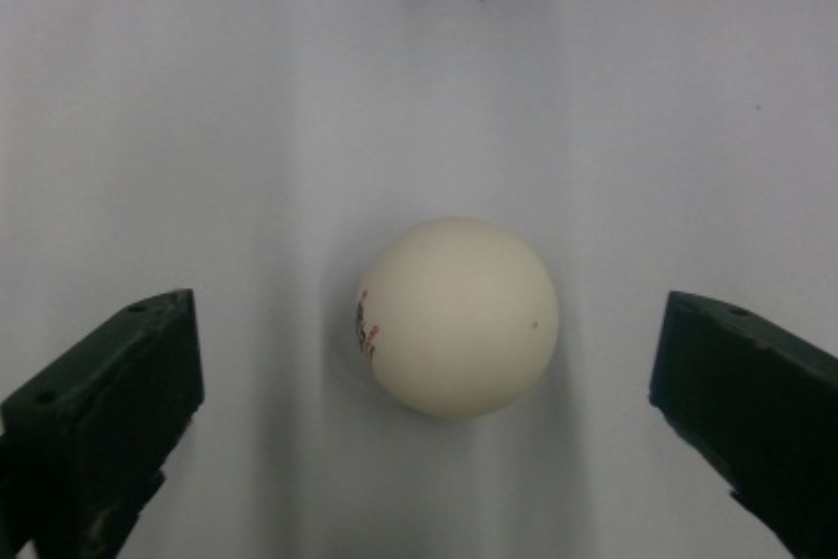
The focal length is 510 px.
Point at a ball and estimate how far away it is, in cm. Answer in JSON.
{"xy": [457, 317], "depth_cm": 9.0}
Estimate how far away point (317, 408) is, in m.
0.124
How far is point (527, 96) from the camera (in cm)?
13.4
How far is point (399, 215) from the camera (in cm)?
13.1
